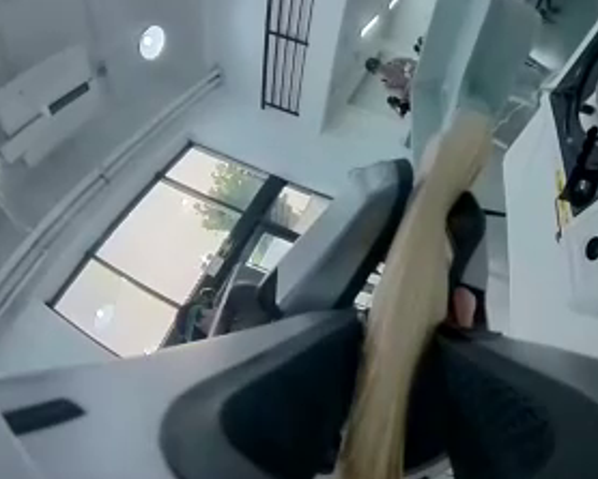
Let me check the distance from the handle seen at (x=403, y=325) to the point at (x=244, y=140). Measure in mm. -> Estimated: 6181 millimeters.
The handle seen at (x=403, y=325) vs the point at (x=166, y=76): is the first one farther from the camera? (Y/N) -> N
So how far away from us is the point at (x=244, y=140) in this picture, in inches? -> Roughly 232.7 inches.
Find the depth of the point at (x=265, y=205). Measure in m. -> Looks like 5.467 meters.
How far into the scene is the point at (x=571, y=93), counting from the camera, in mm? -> About 285 millimeters.
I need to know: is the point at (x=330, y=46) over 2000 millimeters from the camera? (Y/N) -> Y
